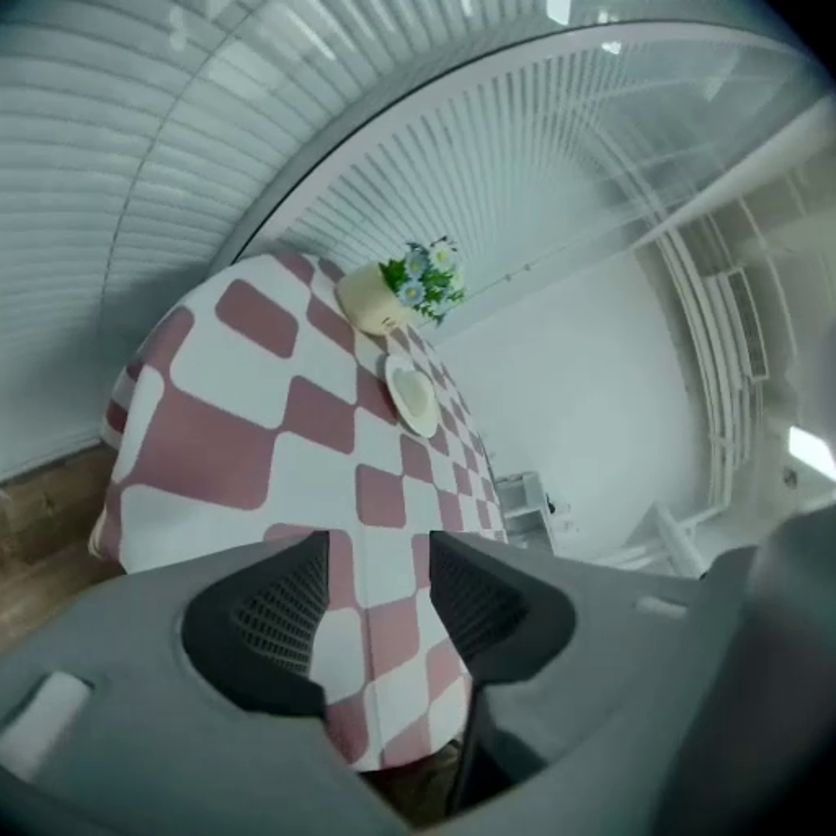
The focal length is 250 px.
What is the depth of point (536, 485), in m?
2.301
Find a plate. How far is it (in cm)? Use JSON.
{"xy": [413, 394], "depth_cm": 38.7}
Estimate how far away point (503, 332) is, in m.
2.250
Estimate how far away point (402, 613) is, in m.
0.212
